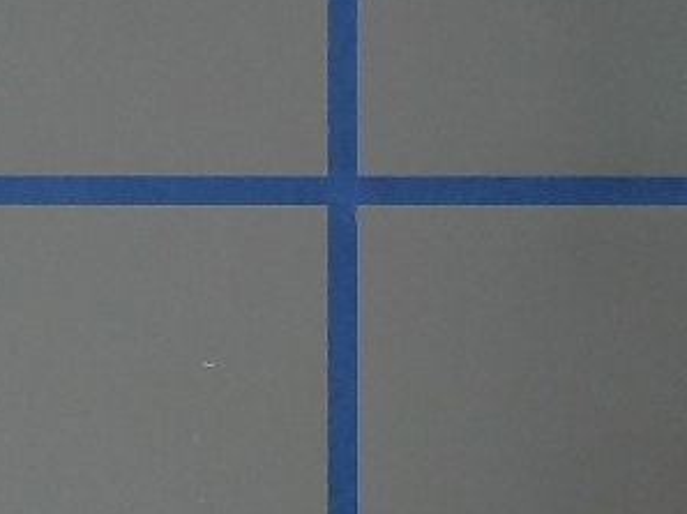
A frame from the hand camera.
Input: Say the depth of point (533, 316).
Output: Roughly 366 mm.
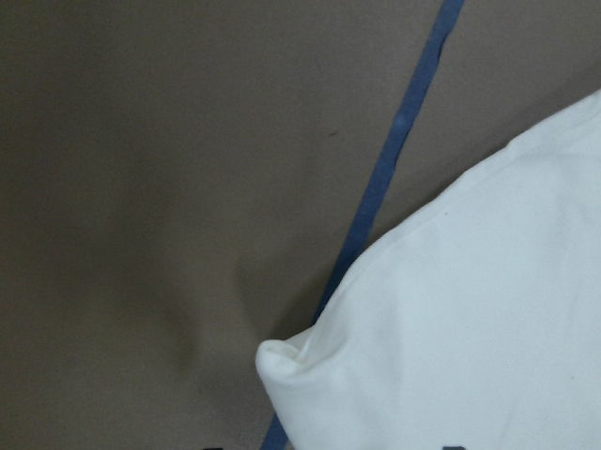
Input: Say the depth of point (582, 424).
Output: Roughly 212 mm.
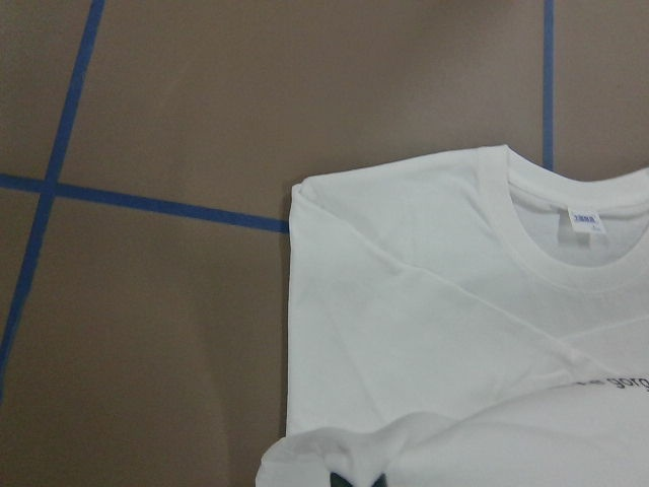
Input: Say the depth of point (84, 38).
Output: Roughly 371 mm.
